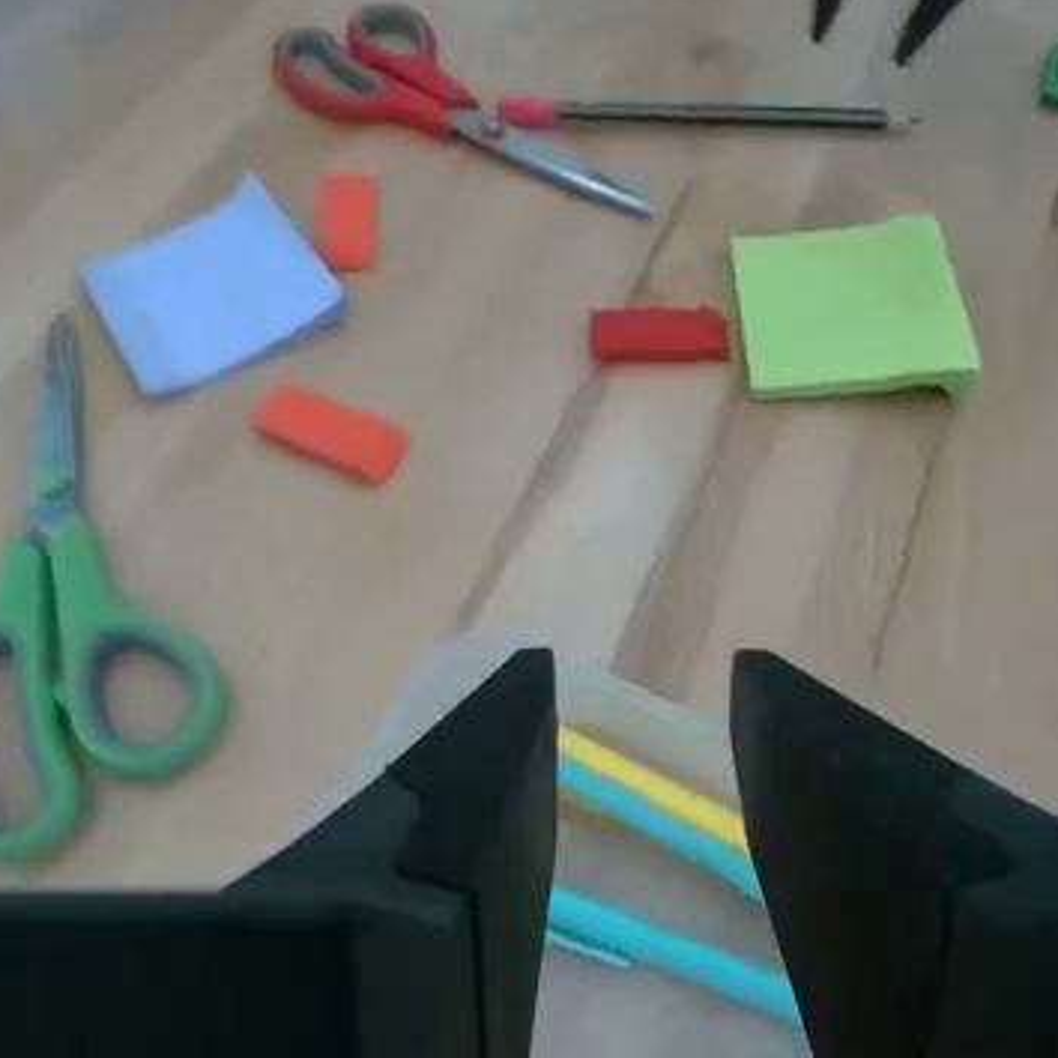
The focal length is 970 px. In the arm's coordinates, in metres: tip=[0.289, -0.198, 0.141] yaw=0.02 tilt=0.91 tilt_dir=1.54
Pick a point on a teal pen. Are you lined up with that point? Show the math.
Teal pen: at (602, 933)
Spot straight below the gripper: (569, 928)
Offset right in the image: about 0.008 m
Offset up in the image: about -0.001 m
Image right, in the arm's axes = (cos(yaw), sin(yaw)) = (cos(0.02), sin(0.02)) = (1.000, 0.020)
Image up, in the arm's axes = (-sin(yaw), cos(yaw)) = (-0.020, 1.000)
Move = offset right * image right + offset up * image up = 0.008 * (1.000, 0.020) + (-0.001) * (-0.020, 1.000) = (0.008, -0.001) m
New position = tip + move = (0.289, -0.198) + (0.008, -0.001) = (0.297, -0.199) m
Distance to move = sqrt(0.008^2 + (-0.001)^2) = 0.008 m
Lined up (within 0.02 m)? 0.008 < 0.02, so yes
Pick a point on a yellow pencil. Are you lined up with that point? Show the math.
Yellow pencil: at (688, 805)
Spot straight below the gripper: (569, 928)
Offset right in the image: about 0.031 m
Offset up in the image: about 0.029 m
Image right, in the arm's axes = (cos(yaw), sin(yaw)) = (cos(0.02), sin(0.02)) = (1.000, 0.020)
Image up, in the arm's axes = (-sin(yaw), cos(yaw)) = (-0.020, 1.000)
Move = offset right * image right + offset up * image up = 0.031 * (1.000, 0.020) + 0.029 * (-0.020, 1.000) = (0.030, 0.030) m
New position = tip + move = (0.289, -0.198) + (0.030, 0.030) = (0.319, -0.168) m
Distance to move = sqrt(0.030^2 + 0.030^2) = 0.042 m
Lined up (within 0.02 m)? 0.042 >= 0.02, so no
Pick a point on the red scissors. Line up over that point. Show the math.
Red scissors: at (369, 82)
Spot straight below the gripper: (569, 928)
Offset right in the image: about -0.083 m
Offset up in the image: about 0.347 m
Image right, in the arm's axes = (cos(yaw), sin(yaw)) = (cos(0.02), sin(0.02)) = (1.000, 0.020)
Image up, in the arm's axes = (-sin(yaw), cos(yaw)) = (-0.020, 1.000)
Move = offset right * image right + offset up * image up = -0.083 * (1.000, 0.020) + 0.347 * (-0.020, 1.000) = (-0.090, 0.345) m
New position = tip + move = (0.289, -0.198) + (-0.090, 0.345) = (0.199, 0.147) m
Distance to move = sqrt((-0.090)^2 + 0.345^2) = 0.357 m
Lined up before moving (within 0.02 m)? 0.357 >= 0.02, so no
